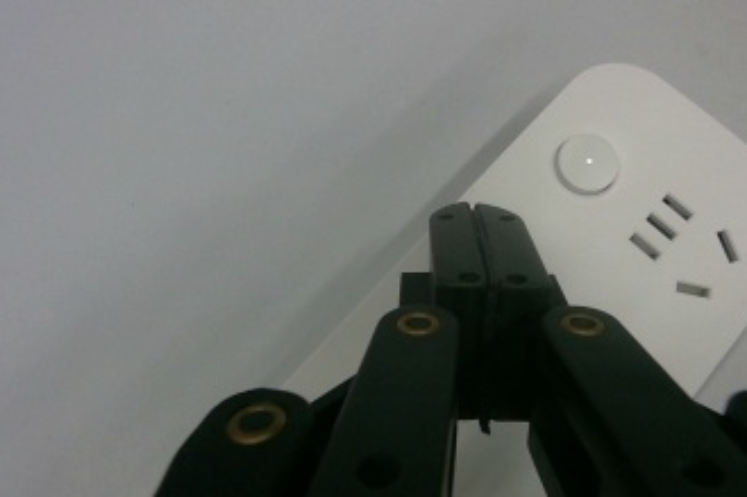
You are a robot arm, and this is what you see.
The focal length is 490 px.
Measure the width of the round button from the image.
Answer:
0.6 in.
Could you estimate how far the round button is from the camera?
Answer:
4.6 in.
